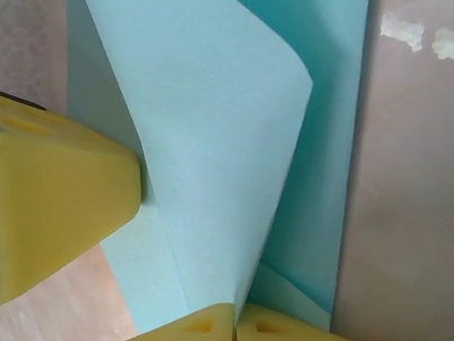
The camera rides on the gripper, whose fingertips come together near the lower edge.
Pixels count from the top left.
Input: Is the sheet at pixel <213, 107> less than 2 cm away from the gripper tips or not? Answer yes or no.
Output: No.
